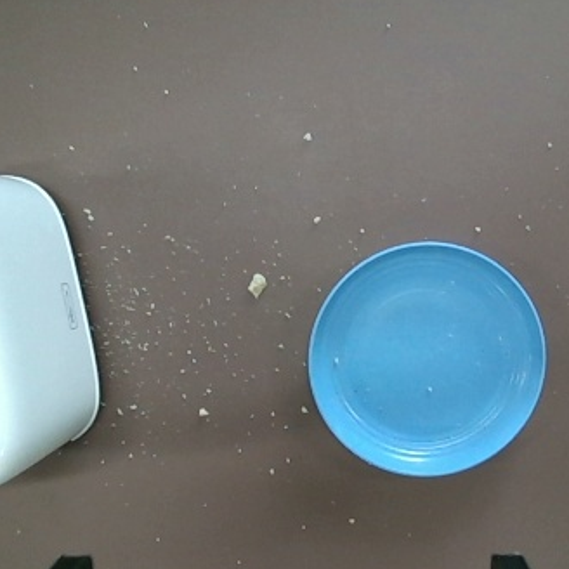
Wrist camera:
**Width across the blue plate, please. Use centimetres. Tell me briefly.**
Side to side, the width of the blue plate is about 19.7 centimeters.

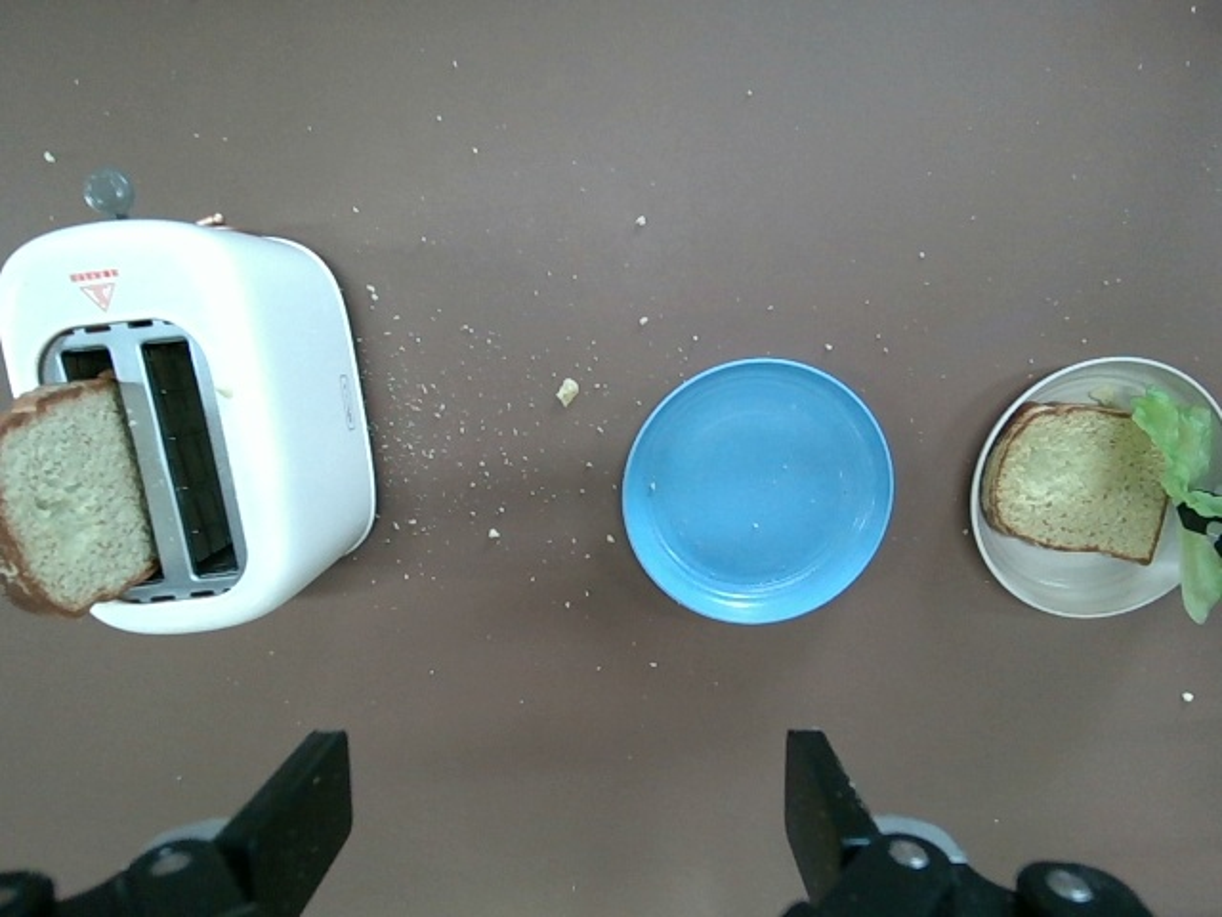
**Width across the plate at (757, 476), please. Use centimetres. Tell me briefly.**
Side to side, the width of the plate at (757, 476) is about 19.7 centimeters.

